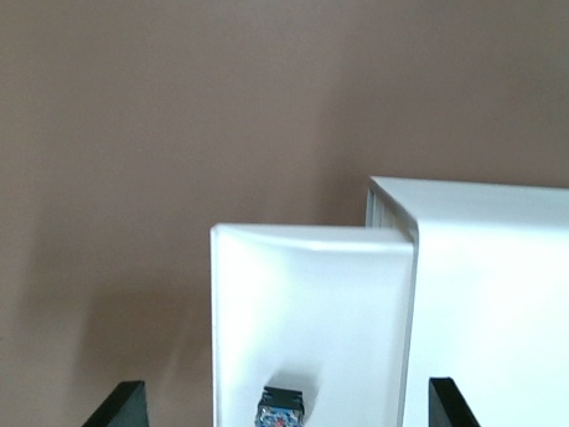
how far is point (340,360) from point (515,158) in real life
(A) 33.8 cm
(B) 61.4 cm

A

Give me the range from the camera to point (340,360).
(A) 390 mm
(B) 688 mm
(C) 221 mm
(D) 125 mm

A

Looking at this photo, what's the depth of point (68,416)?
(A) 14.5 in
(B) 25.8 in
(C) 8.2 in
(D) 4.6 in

B

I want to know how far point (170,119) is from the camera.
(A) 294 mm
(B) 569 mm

B

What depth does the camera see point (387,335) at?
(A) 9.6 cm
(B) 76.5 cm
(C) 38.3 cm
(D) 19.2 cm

C

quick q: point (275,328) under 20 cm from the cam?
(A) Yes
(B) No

B

